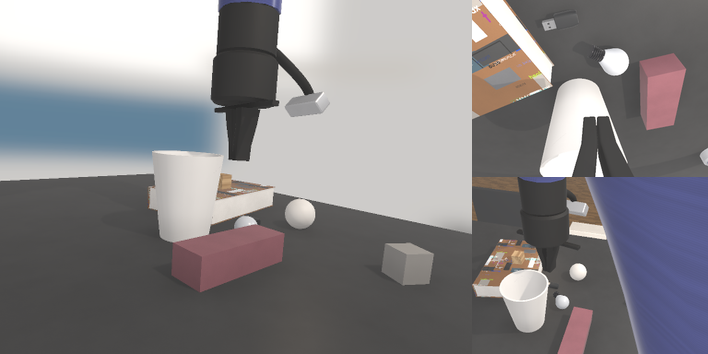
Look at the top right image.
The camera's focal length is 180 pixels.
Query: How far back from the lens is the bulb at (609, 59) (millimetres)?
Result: 178 mm
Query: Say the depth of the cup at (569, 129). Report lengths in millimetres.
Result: 160 mm
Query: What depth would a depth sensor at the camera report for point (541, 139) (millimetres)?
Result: 316 mm
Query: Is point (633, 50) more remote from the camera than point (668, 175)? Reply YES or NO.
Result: NO
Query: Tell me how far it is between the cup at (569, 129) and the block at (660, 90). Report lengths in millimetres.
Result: 117 mm
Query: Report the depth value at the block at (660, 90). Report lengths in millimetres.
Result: 208 mm
